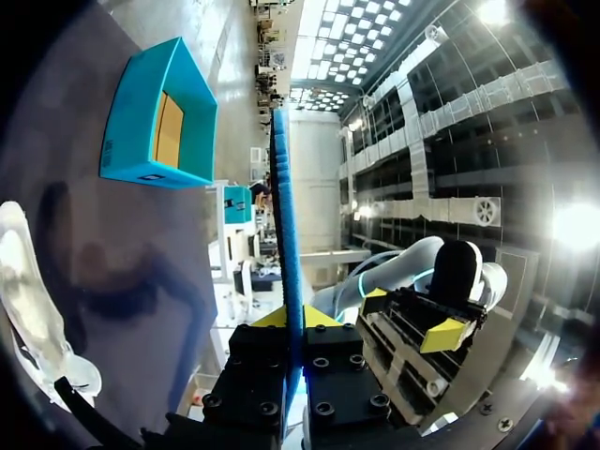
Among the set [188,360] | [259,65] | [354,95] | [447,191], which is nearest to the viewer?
[188,360]

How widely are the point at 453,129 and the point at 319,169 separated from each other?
5552 millimetres

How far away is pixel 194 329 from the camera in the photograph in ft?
2.056

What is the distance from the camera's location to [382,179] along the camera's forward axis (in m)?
6.632

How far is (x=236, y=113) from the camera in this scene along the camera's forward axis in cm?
443.1

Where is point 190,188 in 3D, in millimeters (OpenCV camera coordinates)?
(-428, -163, 696)

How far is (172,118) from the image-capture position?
1.517ft

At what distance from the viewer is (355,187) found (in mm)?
8171

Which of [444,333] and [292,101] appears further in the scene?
[292,101]

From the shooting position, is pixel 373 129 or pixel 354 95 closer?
pixel 373 129

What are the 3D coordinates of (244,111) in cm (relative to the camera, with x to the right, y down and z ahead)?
(-167.7, -367.8, 519.7)

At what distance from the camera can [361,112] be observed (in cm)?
737.8

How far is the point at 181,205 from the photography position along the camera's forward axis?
2.030 feet

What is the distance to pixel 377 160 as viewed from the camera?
21.237 feet

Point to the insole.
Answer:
(286,226)

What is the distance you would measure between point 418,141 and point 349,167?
3.784 meters

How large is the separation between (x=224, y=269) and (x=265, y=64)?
26.370ft

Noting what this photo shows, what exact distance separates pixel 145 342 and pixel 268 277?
155.40 inches
